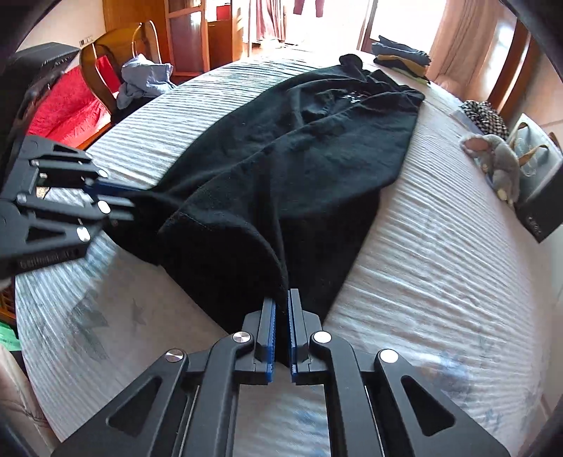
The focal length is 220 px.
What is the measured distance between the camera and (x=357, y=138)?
221 millimetres

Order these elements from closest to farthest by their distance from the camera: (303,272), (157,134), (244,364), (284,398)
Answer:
(244,364) < (284,398) < (303,272) < (157,134)

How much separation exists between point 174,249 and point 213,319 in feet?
0.168

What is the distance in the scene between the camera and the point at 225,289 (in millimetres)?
127

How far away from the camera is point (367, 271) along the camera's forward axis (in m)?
0.148

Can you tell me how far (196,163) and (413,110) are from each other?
0.392 m

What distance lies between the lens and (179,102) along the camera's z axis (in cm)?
26.8

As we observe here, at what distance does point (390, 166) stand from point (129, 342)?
0.284 metres

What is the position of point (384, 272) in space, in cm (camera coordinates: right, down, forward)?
(7.9, 2.6, 14.8)

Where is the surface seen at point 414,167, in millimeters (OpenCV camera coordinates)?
(165, -87, 218)

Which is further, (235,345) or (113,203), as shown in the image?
(113,203)

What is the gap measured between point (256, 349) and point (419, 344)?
5.04 inches

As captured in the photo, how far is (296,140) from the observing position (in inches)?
7.73

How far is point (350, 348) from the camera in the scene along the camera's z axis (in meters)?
0.067

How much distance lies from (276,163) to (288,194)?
3.3cm

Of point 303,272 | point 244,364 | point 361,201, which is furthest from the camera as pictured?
point 361,201

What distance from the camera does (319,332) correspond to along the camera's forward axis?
0.077 m

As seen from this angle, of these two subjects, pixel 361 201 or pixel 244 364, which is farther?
pixel 361 201

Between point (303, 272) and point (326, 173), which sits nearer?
point (303, 272)

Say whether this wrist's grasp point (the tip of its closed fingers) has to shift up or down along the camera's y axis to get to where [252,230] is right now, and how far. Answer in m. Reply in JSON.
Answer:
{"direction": "up", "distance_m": 0.040}

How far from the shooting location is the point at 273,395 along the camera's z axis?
0.104m

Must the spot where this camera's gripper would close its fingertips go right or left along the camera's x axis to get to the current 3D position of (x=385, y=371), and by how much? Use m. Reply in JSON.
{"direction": "right", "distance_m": 0.033}

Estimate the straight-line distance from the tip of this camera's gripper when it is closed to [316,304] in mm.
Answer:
23

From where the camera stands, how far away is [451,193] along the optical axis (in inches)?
8.06

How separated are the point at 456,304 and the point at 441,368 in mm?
58

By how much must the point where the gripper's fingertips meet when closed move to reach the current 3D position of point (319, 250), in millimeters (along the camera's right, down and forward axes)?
(26, -28, 20)

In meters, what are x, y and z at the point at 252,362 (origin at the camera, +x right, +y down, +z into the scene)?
(-0.009, 0.043, 0.066)
